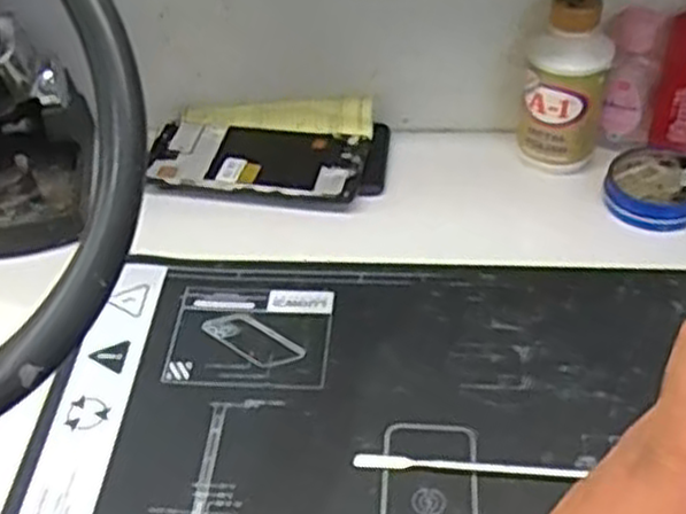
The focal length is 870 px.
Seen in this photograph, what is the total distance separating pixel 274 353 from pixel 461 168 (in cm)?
24.7

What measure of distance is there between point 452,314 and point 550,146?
0.142m

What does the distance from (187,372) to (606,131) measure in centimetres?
32.4

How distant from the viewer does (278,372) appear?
1.628 ft

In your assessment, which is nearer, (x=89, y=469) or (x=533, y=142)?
(x=89, y=469)

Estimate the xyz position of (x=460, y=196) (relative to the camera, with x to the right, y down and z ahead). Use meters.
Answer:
(0.090, -0.047, 0.679)

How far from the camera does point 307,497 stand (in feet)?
1.425

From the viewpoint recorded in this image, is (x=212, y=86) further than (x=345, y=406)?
Yes

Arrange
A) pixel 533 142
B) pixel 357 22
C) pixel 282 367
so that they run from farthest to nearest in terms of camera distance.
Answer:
1. pixel 357 22
2. pixel 533 142
3. pixel 282 367

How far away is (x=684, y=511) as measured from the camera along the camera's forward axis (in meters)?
0.273

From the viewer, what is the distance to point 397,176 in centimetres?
65.8

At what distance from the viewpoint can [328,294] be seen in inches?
20.88

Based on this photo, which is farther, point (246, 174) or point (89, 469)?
point (246, 174)

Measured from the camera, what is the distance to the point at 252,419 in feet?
1.552

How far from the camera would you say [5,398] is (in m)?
0.238

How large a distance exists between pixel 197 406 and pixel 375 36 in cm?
32.1

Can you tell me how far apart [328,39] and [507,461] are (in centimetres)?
34.5

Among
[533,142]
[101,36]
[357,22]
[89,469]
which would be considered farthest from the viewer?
[357,22]

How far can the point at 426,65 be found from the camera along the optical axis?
25.97 inches

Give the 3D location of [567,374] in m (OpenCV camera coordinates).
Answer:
(0.121, 0.064, 0.480)

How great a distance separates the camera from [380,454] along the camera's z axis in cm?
44.9

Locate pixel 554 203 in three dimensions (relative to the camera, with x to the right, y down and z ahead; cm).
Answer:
(16.3, -4.1, 68.5)

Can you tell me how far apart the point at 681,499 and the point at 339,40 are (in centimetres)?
45.5
